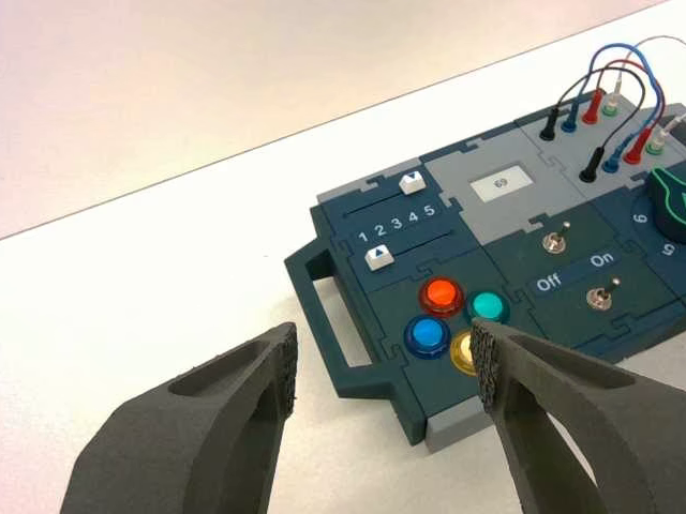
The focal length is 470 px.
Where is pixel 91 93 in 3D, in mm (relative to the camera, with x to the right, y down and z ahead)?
(-244, -159, 456)

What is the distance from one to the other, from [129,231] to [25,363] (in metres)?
0.166

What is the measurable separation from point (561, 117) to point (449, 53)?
20.6 cm

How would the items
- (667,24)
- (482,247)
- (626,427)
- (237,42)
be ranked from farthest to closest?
(667,24) > (237,42) > (482,247) > (626,427)

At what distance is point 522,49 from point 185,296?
20.87 inches

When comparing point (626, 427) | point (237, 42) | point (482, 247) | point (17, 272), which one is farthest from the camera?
point (17, 272)

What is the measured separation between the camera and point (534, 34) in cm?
60.3

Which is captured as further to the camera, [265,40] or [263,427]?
[265,40]

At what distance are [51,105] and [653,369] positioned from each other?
59.6 centimetres

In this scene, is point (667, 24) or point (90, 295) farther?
point (667, 24)

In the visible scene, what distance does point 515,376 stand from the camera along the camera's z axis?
4.38 inches

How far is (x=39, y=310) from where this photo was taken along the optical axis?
48.5cm

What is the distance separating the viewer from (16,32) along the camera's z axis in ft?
1.300

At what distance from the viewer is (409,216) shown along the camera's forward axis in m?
0.384

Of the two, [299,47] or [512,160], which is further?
[299,47]

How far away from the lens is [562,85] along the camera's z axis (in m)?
0.577

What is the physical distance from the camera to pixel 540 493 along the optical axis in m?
0.102

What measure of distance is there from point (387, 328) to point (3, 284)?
0.437 meters

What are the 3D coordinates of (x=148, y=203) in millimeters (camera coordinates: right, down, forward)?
(-226, -62, 548)

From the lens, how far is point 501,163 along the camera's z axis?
1.326 feet

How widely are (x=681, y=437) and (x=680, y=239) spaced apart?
0.336 m

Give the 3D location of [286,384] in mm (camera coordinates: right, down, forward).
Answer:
(-15, 35, 128)

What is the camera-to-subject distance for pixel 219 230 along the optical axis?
1.683 ft
